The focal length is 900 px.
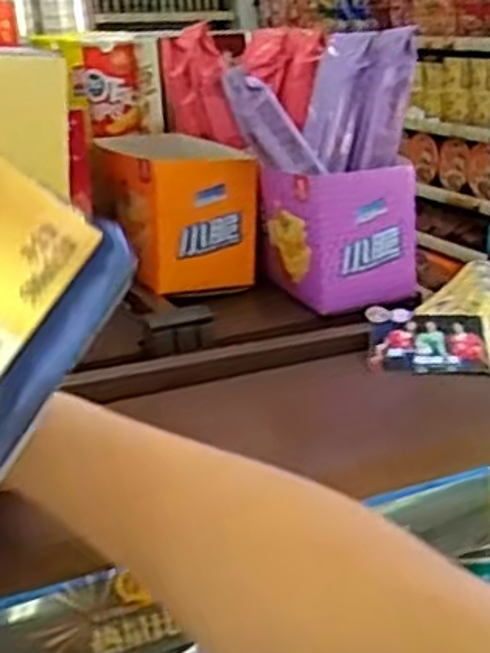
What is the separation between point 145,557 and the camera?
13.59 inches

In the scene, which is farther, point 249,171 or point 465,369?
point 249,171

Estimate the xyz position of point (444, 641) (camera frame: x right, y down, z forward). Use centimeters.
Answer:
(6.0, 9.4, 26.8)

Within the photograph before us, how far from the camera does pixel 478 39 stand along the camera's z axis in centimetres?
274.1

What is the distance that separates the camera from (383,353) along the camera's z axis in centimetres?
65.1

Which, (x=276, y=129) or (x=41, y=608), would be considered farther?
(x=276, y=129)

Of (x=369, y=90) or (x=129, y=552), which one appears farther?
(x=369, y=90)

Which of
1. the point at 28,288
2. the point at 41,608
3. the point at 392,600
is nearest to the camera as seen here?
the point at 392,600

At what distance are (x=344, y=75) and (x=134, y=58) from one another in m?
0.299

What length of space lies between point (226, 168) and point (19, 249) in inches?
17.23

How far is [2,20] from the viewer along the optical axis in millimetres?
1424

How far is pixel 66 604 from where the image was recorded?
406 millimetres

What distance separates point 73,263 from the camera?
325mm

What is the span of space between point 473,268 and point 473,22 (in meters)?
2.259

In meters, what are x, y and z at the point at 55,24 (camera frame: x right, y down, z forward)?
(-0.299, -0.483, 1.450)

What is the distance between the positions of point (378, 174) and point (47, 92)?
0.264m

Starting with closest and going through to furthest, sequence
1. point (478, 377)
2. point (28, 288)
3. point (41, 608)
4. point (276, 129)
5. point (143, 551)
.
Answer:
point (28, 288)
point (143, 551)
point (41, 608)
point (478, 377)
point (276, 129)

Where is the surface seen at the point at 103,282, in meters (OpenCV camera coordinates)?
(-0.052, -0.017, 0.339)

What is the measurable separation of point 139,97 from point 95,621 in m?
0.693

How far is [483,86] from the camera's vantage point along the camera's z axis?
2763 millimetres

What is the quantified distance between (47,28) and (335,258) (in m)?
0.938

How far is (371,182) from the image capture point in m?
0.702

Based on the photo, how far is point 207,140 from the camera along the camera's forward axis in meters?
0.837
